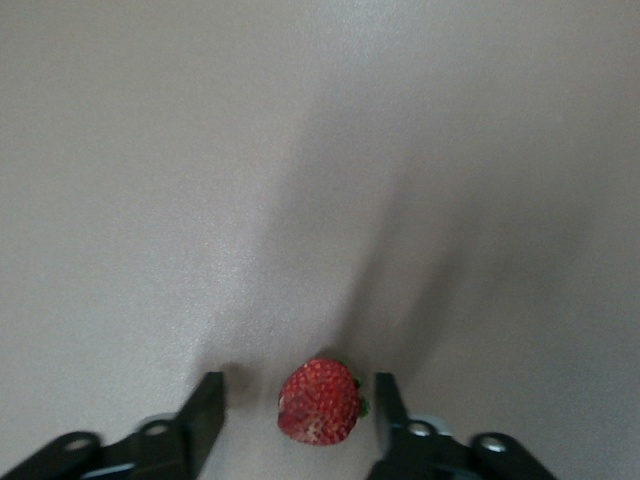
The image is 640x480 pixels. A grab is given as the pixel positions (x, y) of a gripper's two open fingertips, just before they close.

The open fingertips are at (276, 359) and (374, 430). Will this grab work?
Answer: Yes

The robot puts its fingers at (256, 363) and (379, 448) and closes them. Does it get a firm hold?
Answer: Yes

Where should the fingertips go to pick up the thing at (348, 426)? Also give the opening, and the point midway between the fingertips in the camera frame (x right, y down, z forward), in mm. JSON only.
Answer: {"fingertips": [[254, 391], [389, 396]], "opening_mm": 55, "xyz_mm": [-1, 61, 158]}

